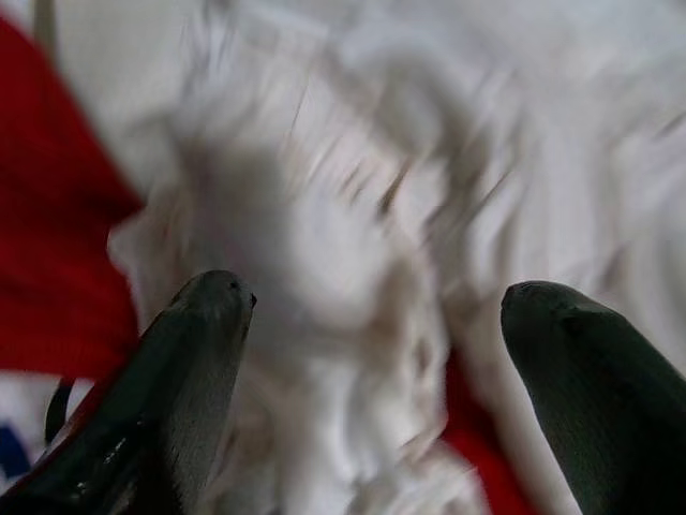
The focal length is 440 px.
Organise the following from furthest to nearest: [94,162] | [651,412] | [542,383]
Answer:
[94,162], [542,383], [651,412]

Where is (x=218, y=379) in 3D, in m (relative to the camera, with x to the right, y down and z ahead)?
(-0.023, 0.024, 0.079)

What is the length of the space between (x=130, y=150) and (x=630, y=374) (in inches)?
6.56

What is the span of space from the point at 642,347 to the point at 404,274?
0.079m

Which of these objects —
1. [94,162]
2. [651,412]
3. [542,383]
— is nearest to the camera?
[651,412]

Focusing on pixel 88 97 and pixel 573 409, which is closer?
pixel 573 409

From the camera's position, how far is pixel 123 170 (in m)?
0.160

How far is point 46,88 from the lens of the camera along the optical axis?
6.21 inches

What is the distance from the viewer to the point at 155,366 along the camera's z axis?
0.063 meters

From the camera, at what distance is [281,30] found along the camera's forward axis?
164 mm

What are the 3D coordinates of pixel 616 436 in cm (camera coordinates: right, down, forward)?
(4.0, 2.7, 6.3)

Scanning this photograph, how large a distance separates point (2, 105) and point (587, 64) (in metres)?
0.228

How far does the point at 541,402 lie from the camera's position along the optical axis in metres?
0.087

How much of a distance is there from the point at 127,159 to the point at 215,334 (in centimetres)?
11.3

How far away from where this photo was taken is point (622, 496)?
0.210 feet

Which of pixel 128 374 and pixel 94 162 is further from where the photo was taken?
pixel 94 162

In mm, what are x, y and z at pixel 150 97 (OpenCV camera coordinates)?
(-73, -58, 163)

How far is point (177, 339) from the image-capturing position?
0.068 meters

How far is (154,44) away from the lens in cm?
16.5

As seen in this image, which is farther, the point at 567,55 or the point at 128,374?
the point at 567,55

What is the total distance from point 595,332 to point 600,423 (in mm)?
14

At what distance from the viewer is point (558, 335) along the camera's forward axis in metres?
0.076
